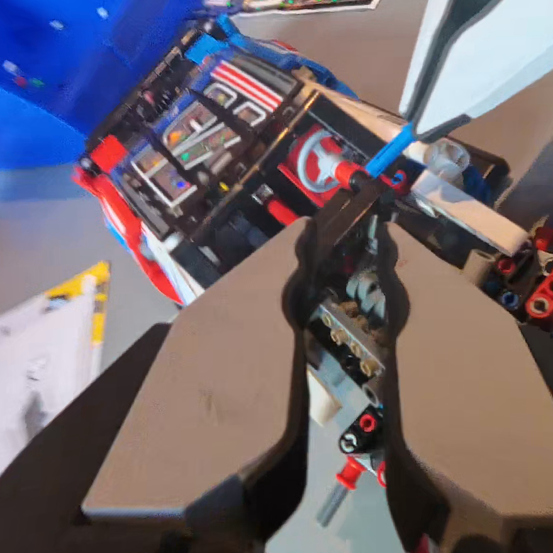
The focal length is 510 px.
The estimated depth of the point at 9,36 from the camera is 0.58 meters.
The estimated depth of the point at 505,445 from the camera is 0.07 meters.
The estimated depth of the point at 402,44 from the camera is 0.26 meters.
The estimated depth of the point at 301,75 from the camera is 0.22 meters.
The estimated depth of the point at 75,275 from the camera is 0.34 meters.
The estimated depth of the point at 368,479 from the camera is 0.17 meters.
